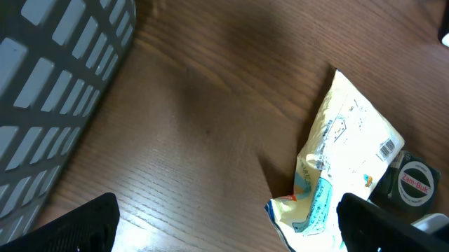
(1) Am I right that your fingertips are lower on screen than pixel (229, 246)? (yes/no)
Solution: no
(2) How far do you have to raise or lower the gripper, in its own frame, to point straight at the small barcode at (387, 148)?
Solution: down: 0.067 metres
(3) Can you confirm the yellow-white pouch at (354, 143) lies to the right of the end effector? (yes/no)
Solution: yes
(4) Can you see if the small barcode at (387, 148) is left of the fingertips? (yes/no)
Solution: no
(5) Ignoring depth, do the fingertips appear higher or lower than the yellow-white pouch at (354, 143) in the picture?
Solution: lower
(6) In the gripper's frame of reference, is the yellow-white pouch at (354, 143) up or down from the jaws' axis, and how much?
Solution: down: 0.055 metres
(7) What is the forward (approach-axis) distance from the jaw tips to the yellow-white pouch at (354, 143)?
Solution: approximately 0.144 metres
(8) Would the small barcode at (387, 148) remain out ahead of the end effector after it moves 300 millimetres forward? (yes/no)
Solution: no
